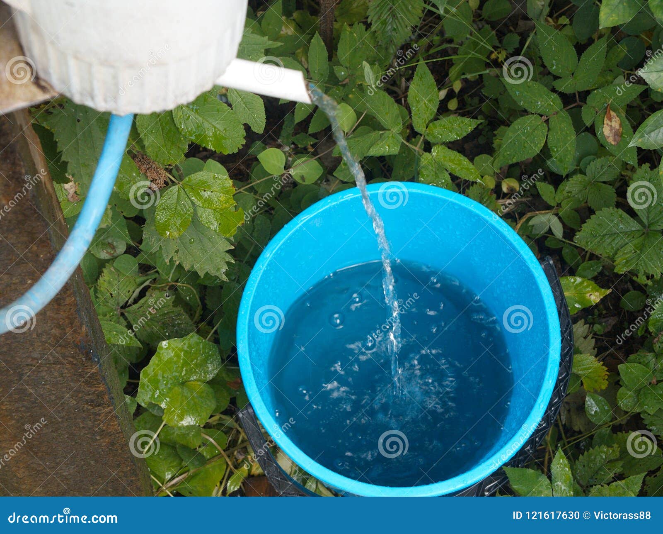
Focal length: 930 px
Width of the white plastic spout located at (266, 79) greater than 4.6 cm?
No
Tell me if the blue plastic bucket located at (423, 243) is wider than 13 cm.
Yes
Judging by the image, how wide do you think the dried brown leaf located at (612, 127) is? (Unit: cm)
1.8
